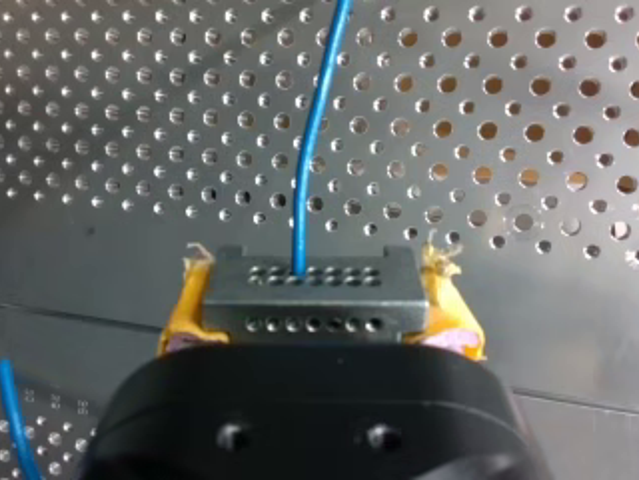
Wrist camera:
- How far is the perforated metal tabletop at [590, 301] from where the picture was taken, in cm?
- 27.1cm
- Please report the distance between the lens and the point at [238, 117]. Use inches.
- 12.2in
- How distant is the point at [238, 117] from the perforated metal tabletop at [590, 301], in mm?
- 191mm
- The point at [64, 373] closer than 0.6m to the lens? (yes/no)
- Yes
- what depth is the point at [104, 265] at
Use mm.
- 345mm
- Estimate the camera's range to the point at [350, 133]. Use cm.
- 29.4cm
